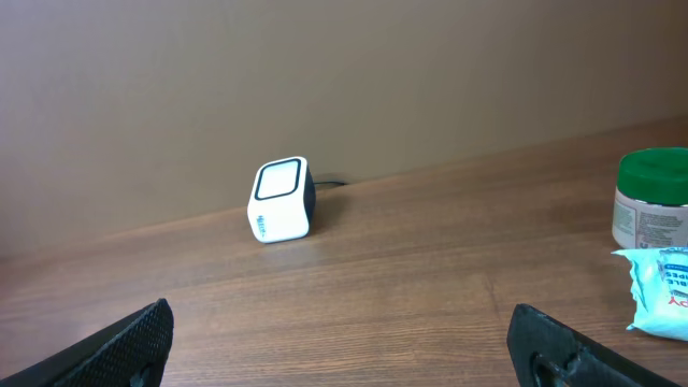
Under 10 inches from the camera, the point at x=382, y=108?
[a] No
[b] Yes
[a] No
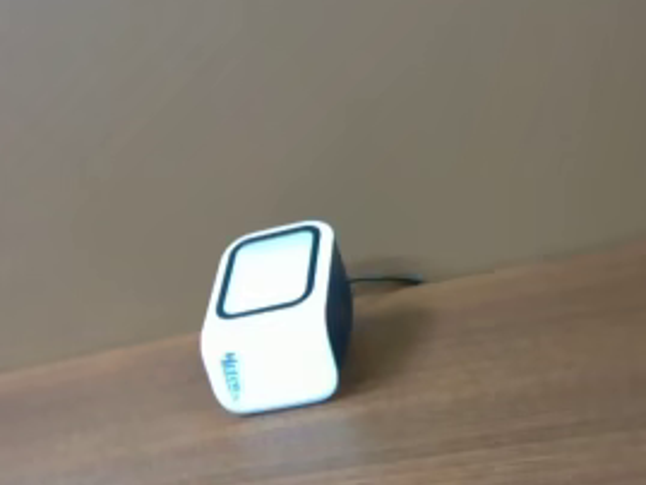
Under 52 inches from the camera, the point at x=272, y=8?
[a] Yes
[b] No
[a] Yes
